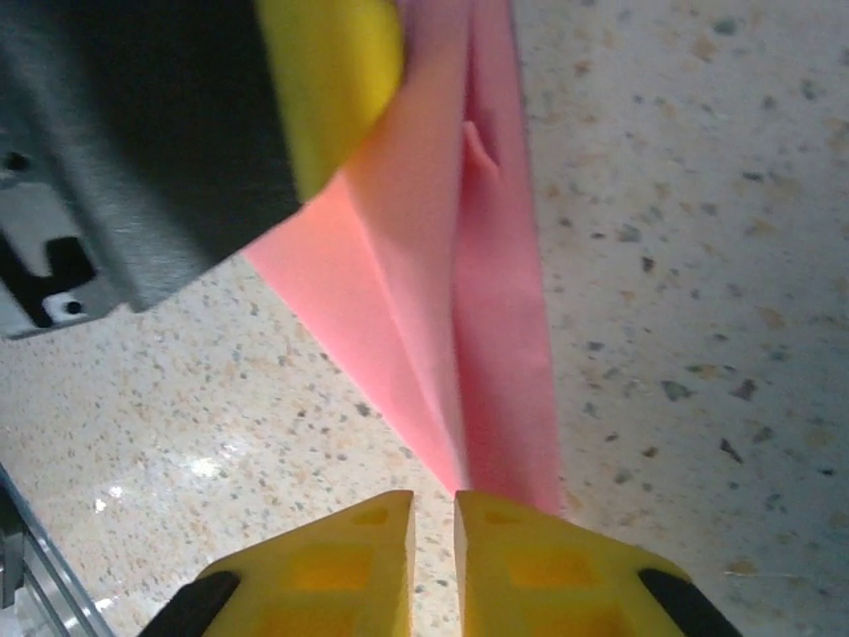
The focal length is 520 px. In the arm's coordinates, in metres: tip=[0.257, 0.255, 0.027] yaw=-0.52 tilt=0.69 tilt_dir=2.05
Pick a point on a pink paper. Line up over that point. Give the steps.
Pink paper: pixel (407, 266)
Spot straight below the gripper: (486, 480)
Error right in the image ≈ -0.005 m
Error up in the image ≈ 0.045 m
Image right, in the arm's axes = (cos(yaw), sin(yaw)) = (cos(-0.52), sin(-0.52)) = (0.868, -0.497)
Image up, in the arm's axes = (-sin(yaw), cos(yaw)) = (0.497, 0.868)
Move = error right · image right + error up · image up = -0.005 · (0.868, -0.497) + 0.045 · (0.497, 0.868) = (0.018, 0.042) m
New position = tip + move = (0.257, 0.255) + (0.018, 0.042) = (0.275, 0.297) m
Length of the move = √(0.018² + 0.042²) = 0.046 m
Lined up to begin with (within 0.02 m)? 0.046 ≥ 0.02, so no
